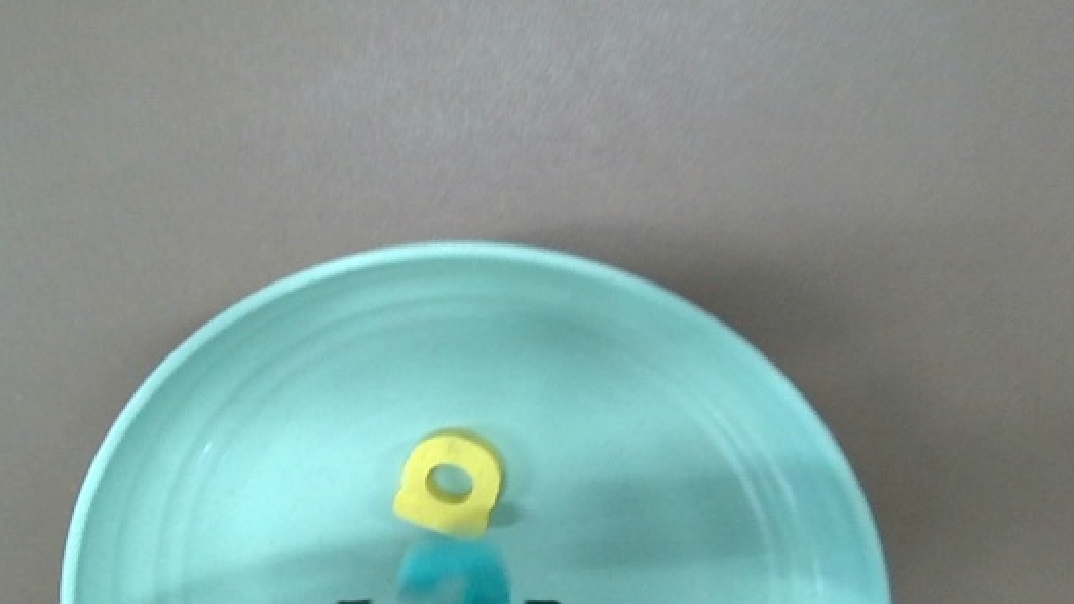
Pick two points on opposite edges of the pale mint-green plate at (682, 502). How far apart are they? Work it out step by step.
True span ≈ 18.5 cm
Edges: (70, 536), (875, 536)
Span in pixels = 875 - 70 = 805 px
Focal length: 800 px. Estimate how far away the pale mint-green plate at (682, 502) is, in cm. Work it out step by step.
Depth = focal length * true span / span in pixels = 800 * 18.5 / 805 = 18.4 cm
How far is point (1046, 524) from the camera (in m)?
0.20
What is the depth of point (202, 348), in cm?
17.9
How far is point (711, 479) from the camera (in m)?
0.19
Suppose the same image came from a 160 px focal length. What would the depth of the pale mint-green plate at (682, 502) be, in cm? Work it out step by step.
Depth = focal length * true span / span in pixels = 160 * 18.5 / 805 = 3.7 cm
